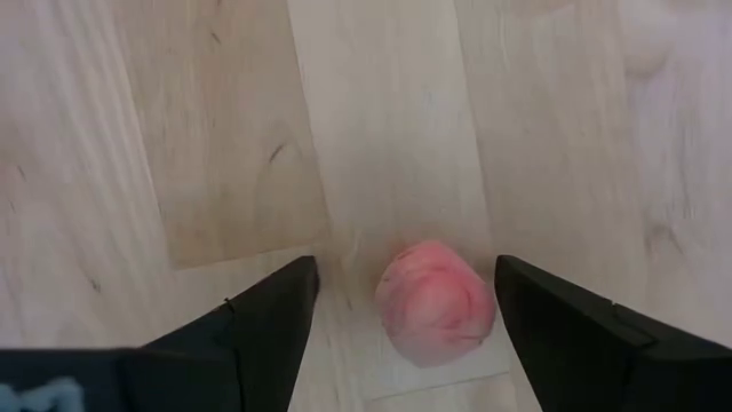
The small pink fruit — how wide is it in reality?
approx. 3.0 centimetres
Along the viewing direction, how far away is the small pink fruit?
approx. 9.0 centimetres
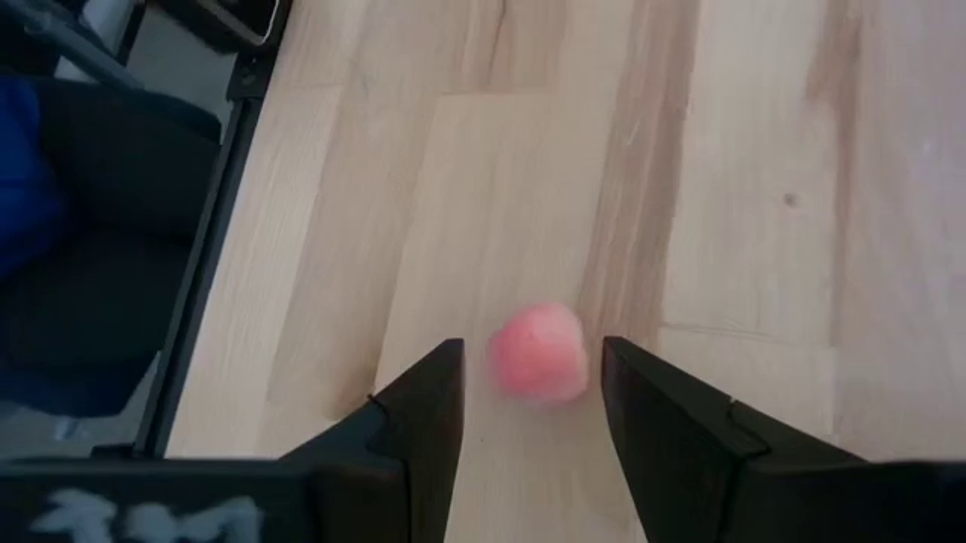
The pink toy fruit — how wide is it in reality?
approx. 3.1 centimetres
Along the viewing direction, how far away is the pink toy fruit?
approx. 14.3 centimetres
